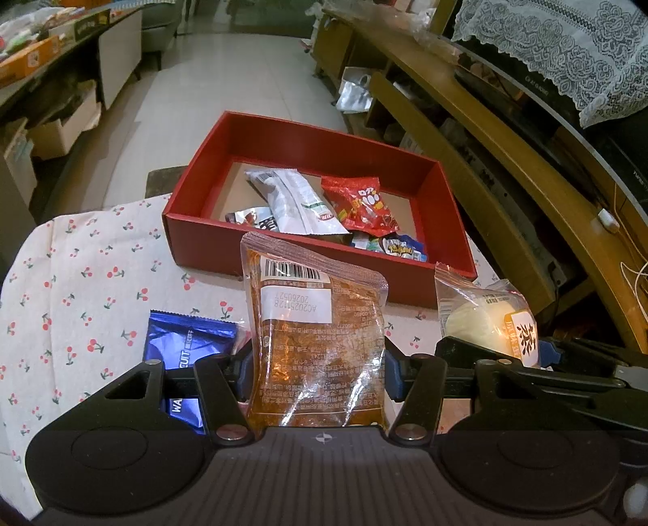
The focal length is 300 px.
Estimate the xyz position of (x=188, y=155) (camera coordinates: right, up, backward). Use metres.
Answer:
(-0.396, 0.345, -0.783)

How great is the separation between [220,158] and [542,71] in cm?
68.3

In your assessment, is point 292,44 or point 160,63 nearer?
point 160,63

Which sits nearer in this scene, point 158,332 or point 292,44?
point 158,332

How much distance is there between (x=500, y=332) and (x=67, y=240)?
1.285 ft

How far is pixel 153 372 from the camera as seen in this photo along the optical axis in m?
0.081

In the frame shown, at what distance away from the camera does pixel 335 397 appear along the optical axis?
4.80 inches

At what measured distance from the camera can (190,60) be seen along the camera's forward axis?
1249 mm

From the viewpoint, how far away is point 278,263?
151 millimetres

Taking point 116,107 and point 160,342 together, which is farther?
point 116,107

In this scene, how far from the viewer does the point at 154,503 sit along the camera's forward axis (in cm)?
3.4

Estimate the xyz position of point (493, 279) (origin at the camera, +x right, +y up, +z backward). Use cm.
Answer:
(23.7, -1.0, -37.5)

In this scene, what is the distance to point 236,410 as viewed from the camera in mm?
69

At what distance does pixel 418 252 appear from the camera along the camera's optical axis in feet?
1.107

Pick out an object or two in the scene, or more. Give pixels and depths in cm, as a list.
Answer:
- cherry-print tablecloth (81, 291): 22.2 cm
- orange snack pouch (314, 336): 13.4 cm

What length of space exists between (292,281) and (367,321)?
0.040 meters

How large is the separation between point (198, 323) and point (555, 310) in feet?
1.411

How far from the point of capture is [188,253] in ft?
0.831
